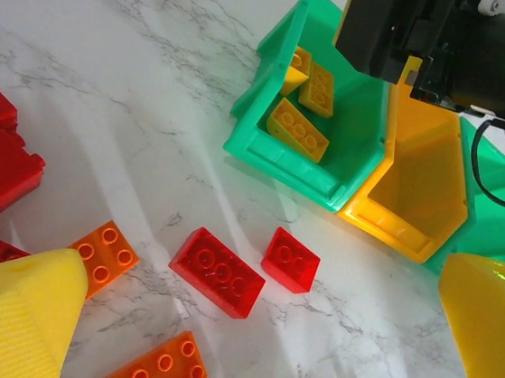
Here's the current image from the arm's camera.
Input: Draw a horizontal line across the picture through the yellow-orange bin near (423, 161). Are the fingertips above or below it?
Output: below
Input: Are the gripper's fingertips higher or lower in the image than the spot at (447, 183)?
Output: lower
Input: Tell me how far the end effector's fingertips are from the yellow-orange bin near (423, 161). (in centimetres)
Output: 38.0
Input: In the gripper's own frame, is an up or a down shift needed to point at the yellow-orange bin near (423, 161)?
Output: down
